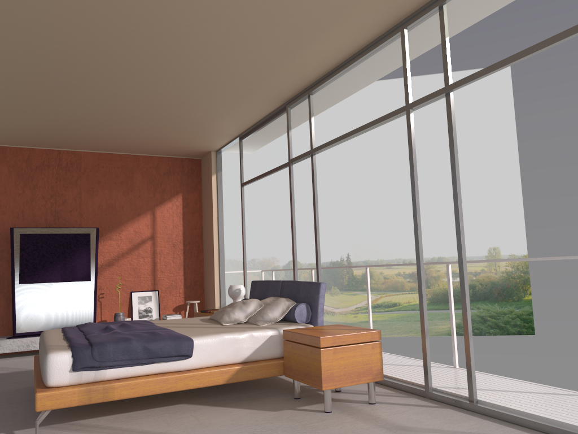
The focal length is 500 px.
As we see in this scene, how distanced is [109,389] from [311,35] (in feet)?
11.1

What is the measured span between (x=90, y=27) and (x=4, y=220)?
459cm

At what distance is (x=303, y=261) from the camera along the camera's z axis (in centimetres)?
2525

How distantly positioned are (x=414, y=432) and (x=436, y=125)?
22954 millimetres

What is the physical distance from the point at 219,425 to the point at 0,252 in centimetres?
561

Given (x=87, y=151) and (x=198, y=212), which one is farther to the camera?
(x=198, y=212)

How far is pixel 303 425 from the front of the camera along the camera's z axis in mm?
3458

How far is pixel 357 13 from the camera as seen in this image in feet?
13.6

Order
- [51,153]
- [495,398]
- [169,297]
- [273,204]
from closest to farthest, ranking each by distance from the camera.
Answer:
[495,398]
[51,153]
[169,297]
[273,204]

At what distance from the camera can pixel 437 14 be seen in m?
4.24

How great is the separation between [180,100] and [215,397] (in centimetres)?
350

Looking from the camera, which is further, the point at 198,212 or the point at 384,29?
the point at 198,212

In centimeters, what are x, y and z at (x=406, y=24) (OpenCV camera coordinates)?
(100, -164, 428)

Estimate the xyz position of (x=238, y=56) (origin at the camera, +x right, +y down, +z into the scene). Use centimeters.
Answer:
(-49, -156, 489)

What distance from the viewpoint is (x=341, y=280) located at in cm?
2476

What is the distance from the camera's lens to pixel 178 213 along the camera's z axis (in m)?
8.82

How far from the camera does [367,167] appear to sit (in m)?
25.0

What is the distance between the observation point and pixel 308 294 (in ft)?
15.9

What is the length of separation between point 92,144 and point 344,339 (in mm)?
5780

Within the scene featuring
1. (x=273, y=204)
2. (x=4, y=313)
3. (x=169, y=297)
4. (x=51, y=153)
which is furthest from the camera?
(x=273, y=204)

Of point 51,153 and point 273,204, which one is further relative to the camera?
point 273,204

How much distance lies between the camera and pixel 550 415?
321 centimetres

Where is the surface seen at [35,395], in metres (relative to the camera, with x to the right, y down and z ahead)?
(-1.73, 1.22, 3.42)
